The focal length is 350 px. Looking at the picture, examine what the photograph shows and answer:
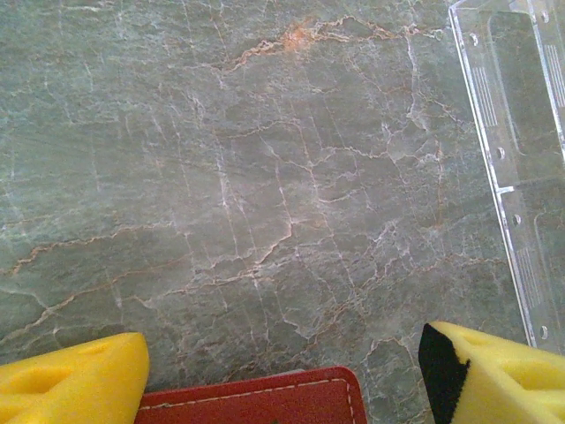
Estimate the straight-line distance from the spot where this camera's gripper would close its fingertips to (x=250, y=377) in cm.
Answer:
2.9

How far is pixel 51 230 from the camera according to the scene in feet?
0.304

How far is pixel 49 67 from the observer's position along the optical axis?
0.096m

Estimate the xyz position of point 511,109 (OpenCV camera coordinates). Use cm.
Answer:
(12.7, -5.6, 18.7)

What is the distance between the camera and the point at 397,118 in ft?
0.509

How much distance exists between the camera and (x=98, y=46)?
0.102 meters

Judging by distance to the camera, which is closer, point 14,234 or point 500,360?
point 500,360

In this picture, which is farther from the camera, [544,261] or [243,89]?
[544,261]

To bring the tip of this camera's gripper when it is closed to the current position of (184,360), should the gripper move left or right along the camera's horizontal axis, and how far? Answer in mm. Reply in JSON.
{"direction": "left", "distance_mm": 30}

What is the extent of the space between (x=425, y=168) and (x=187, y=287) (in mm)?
118

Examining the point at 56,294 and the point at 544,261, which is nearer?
the point at 56,294

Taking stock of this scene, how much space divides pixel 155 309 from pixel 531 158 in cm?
20.2

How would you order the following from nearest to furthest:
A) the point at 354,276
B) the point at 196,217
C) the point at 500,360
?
the point at 500,360 < the point at 196,217 < the point at 354,276

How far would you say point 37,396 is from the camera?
6.1 cm

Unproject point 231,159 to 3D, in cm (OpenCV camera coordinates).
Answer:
(-1.6, -1.8, 11.8)

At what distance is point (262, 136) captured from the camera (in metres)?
0.124

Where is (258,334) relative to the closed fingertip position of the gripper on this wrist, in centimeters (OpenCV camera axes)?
(-0.8, 0.6, 2.2)

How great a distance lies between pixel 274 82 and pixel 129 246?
0.077 metres

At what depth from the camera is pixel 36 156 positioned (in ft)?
0.304

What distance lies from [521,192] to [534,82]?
0.060m

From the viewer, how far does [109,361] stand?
76 mm

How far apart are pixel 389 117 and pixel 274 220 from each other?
0.074 meters

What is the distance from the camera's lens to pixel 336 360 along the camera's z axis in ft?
0.422

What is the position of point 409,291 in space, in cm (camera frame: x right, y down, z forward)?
(5.6, 3.4, 14.8)

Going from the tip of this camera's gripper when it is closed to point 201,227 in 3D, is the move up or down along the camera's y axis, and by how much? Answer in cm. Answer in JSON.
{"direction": "up", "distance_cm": 3.0}

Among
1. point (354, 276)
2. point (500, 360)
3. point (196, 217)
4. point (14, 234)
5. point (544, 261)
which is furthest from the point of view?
point (544, 261)

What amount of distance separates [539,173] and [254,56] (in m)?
0.167
